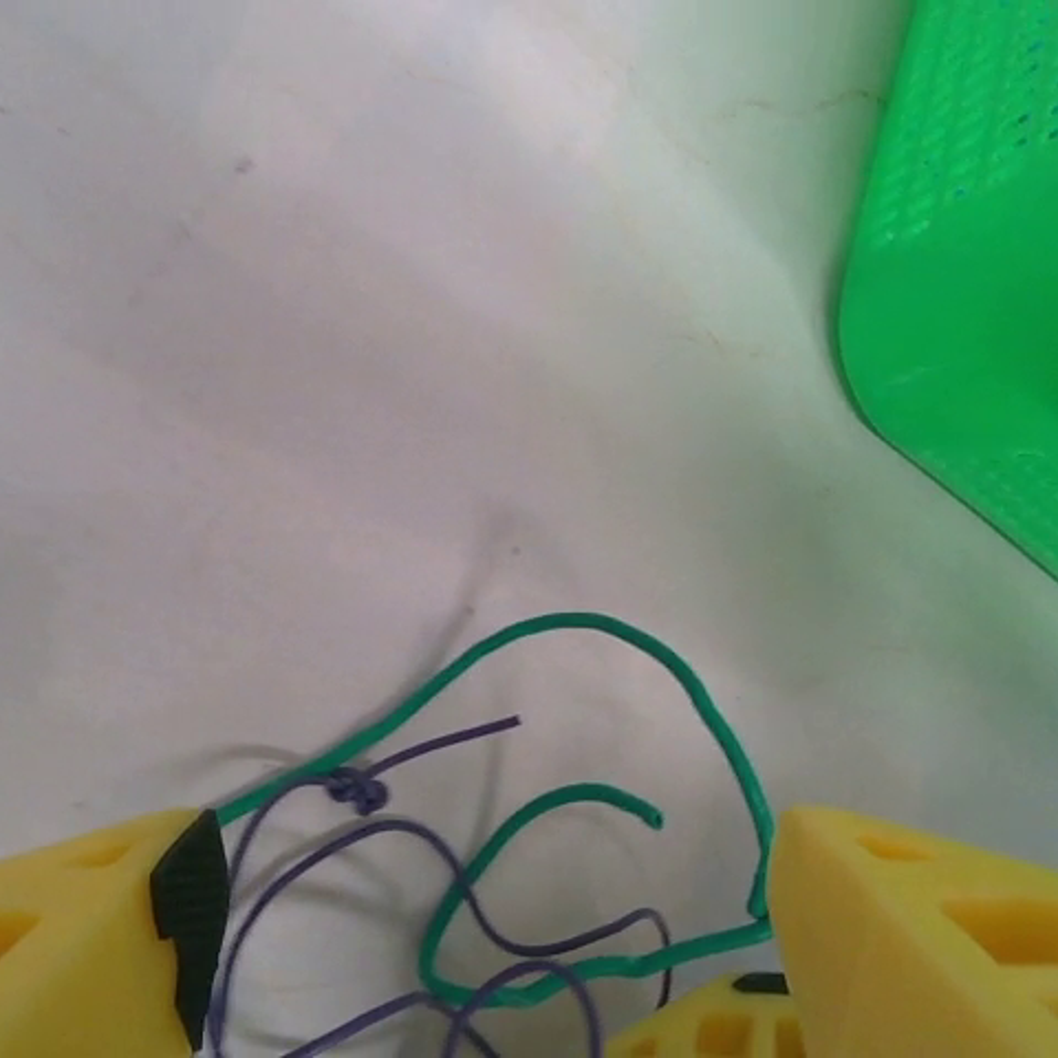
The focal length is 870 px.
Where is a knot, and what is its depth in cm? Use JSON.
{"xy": [355, 787], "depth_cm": 15.3}
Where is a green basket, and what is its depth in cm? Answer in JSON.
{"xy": [1012, 314], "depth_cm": 18.1}
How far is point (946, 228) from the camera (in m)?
0.198
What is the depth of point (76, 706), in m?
0.132
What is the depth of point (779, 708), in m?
0.212
